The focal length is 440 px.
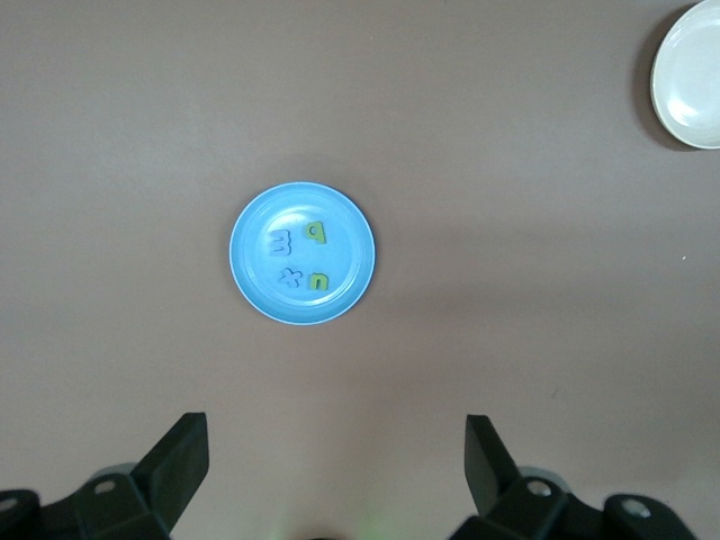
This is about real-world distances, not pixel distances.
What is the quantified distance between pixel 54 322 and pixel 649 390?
3.045ft

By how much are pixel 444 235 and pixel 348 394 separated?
283 millimetres

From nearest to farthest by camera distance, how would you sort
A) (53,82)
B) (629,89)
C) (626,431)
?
(53,82), (629,89), (626,431)

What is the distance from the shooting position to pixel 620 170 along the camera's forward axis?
641 millimetres

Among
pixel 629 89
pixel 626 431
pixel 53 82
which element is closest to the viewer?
pixel 53 82

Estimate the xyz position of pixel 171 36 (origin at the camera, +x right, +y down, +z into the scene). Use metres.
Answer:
(-0.250, -0.310, 0.562)

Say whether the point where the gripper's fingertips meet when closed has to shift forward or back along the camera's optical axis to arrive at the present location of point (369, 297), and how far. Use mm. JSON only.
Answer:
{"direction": "forward", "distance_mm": 483}

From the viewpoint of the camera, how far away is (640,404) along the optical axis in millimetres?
718

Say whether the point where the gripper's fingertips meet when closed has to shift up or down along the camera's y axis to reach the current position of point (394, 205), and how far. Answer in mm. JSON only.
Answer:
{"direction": "up", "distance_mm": 162}

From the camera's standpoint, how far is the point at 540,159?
62.9cm

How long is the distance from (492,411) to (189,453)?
0.641 meters

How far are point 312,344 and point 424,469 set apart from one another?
0.927 feet

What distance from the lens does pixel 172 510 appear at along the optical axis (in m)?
0.123

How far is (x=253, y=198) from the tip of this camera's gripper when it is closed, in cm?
49.6

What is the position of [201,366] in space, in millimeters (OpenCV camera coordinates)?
(-241, 136, 647)

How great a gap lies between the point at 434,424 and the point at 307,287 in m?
0.301

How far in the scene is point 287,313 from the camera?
2.051ft

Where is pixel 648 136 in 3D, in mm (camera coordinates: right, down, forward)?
(419, -203, 635)

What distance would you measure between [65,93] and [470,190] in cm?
56.0

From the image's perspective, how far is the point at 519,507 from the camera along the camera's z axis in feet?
0.321

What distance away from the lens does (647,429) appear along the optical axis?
0.728 meters

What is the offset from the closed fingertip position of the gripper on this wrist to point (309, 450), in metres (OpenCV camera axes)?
(-0.074, 0.215, 0.523)

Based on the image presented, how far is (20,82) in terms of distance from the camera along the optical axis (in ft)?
1.833

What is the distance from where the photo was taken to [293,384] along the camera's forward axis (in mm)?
664

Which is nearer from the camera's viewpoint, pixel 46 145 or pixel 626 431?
pixel 46 145

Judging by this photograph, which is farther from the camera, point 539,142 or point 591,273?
point 591,273
